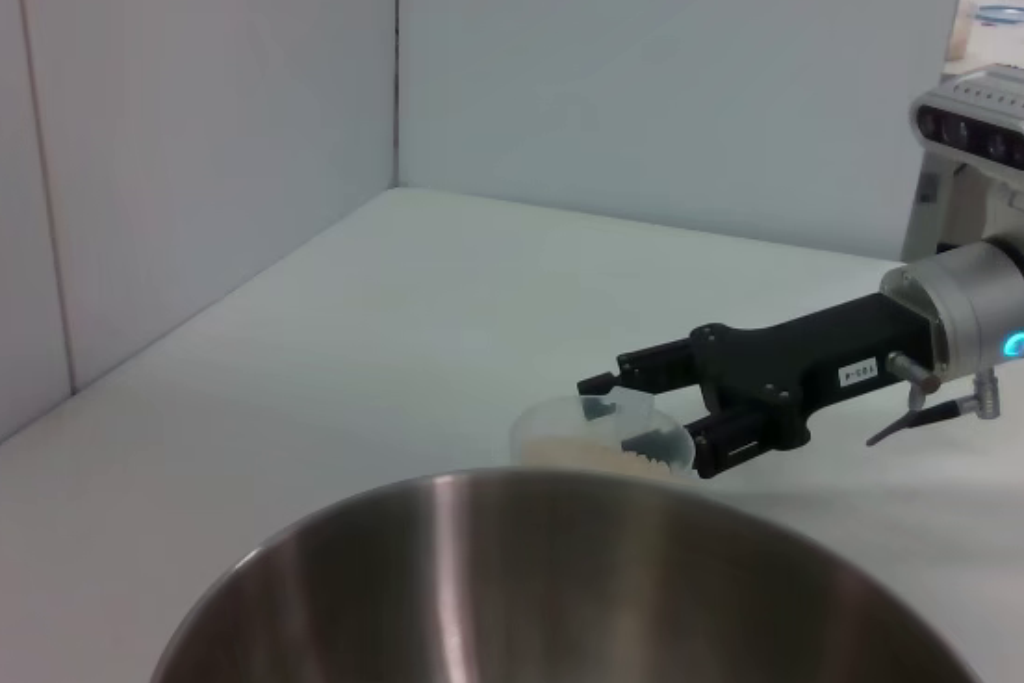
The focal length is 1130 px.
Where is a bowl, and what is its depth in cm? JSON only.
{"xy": [501, 618], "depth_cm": 38.7}
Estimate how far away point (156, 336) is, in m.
0.662
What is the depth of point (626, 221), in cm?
86.5
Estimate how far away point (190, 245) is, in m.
0.671
